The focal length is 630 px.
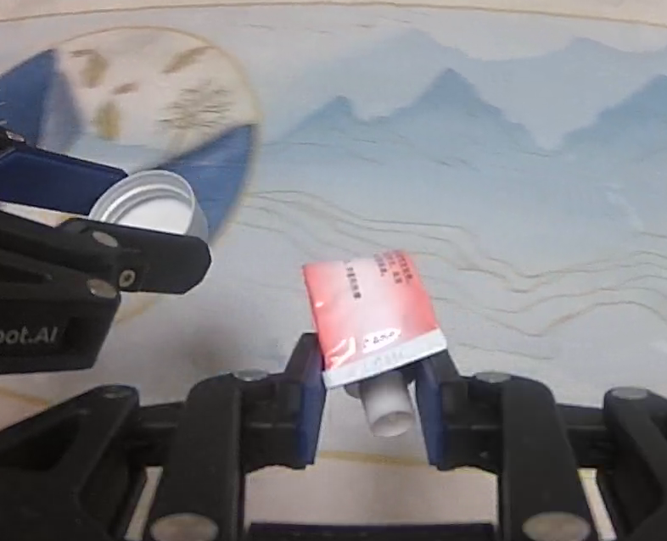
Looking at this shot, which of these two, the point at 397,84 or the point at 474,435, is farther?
the point at 397,84

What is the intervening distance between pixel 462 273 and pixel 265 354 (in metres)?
0.10

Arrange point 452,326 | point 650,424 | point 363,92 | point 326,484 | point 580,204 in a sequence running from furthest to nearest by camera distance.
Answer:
point 363,92
point 580,204
point 452,326
point 326,484
point 650,424

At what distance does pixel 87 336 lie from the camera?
0.440 feet

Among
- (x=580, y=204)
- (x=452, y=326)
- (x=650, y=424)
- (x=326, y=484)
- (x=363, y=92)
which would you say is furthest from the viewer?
(x=363, y=92)

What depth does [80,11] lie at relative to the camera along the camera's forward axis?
43.4 centimetres

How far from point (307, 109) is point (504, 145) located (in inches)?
4.41

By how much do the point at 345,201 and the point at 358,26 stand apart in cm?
13.9

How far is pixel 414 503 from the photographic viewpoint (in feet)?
0.78

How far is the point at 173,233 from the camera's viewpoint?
0.611ft

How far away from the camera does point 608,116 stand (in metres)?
0.33

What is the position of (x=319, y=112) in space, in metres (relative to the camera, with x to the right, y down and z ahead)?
(-0.008, -0.089, 0.348)

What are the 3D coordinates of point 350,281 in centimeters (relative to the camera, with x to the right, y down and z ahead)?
(0.4, 0.3, 14.9)

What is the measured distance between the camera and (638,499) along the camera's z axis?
0.07 m

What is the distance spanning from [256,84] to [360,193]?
106 mm

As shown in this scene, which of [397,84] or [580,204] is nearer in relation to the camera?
[580,204]

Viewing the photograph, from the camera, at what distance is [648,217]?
289 millimetres

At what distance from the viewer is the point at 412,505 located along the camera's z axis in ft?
0.78

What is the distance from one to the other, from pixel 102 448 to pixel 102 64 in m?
0.38

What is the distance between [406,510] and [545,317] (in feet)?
0.34

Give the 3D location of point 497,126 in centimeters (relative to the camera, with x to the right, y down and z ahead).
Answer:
(8.9, -7.7, 32.9)

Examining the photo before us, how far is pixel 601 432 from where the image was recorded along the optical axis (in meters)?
0.09

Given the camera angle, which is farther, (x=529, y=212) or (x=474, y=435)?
(x=529, y=212)
